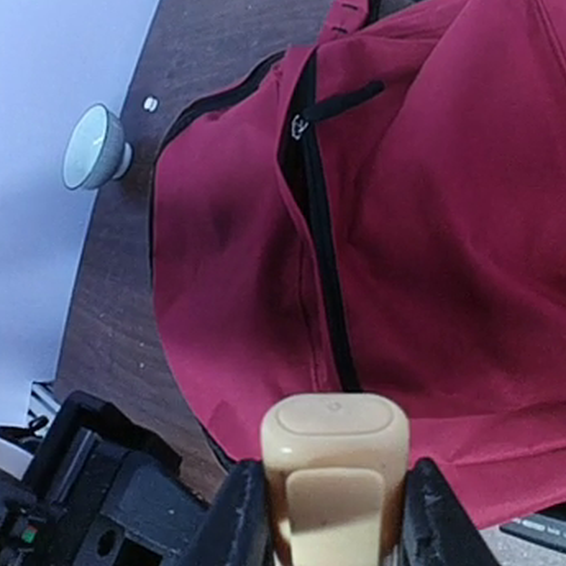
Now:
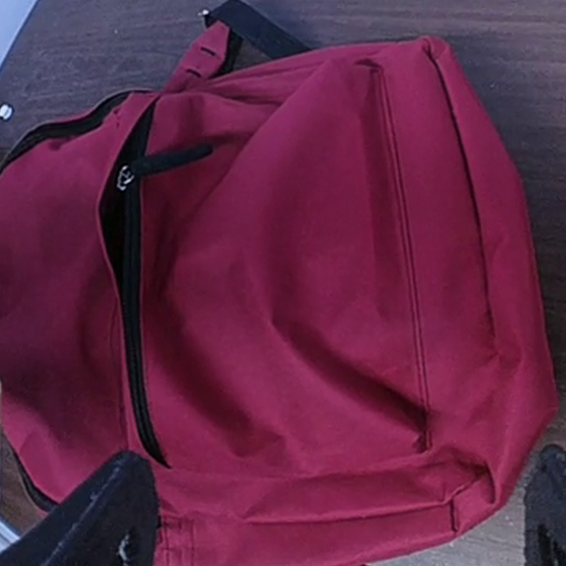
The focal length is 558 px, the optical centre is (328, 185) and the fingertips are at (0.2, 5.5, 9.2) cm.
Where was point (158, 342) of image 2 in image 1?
[353, 286]
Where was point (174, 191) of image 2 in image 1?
[350, 133]
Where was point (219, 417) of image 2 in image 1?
[420, 356]
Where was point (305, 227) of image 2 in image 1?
[489, 148]
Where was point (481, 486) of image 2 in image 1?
out of view
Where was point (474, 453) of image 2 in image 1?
out of view
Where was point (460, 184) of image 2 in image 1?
out of view
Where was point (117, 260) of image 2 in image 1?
[304, 206]
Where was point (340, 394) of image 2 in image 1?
[543, 317]
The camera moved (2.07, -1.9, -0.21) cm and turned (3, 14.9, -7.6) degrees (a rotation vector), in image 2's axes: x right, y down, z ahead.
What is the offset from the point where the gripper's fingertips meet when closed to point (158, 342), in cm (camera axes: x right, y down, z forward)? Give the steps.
In image 1: (353, 286)
Lens distortion: too large to triangulate
Depth: about 26.5 cm
Right of the camera: about -8.6 cm
Down from the camera: about 7.9 cm
Offset = (right, down, depth) - fingertips = (-8.6, 7.9, 26.5) - (0.2, 5.5, 9.2) = (-8.8, 2.4, 17.3) cm
Between the fingers? no
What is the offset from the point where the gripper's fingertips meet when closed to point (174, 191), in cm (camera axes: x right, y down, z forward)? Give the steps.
In image 1: (350, 133)
Lens distortion: small
Without the rotation = (350, 133) rotated by (-3, -14.9, 7.6) degrees = (208, 155)
Shift in y = 155 - 191 = -36 px
Pixels from centre = 155 - 185 = -30 px
Depth = (focal length * move down - pixels from centre * move ahead) / shift = (558 * (-1.9) - (-30) * (-0.21)) / (-36) = (-1060.2 - 6.3) / (-36) = -1066.5 / (-36) = 29.6 cm
Right of the camera: about -8.4 cm
Down from the camera: about 0.3 cm
Offset = (right, down, depth) - fingertips = (-8.4, 0.3, 29.6) - (0.2, 5.5, 9.2) = (-8.6, -5.2, 20.4) cm
Between the fingers? no
